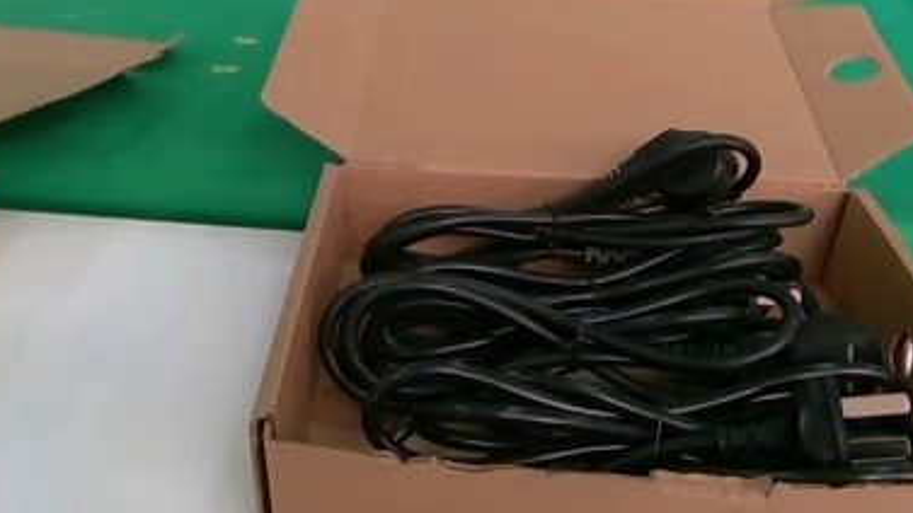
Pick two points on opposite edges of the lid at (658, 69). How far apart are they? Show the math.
Real size ≈ 32.2 cm
Edge pixels: (279, 50), (905, 83)
Size in the image = √((905 − 279)² + (83 − 50)²) = 627 px
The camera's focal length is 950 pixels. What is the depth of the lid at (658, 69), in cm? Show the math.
Depth = focal length × real size ÷ size in the image = 950 × 32.2 ÷ 627 = 48.8 cm
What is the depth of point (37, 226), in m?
0.48
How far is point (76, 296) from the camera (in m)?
0.43
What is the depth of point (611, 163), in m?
0.45
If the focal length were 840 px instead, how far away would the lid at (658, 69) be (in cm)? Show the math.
Depth = focal length × real size ÷ size in the image = 840 × 32.2 ÷ 627 = 43.1 cm
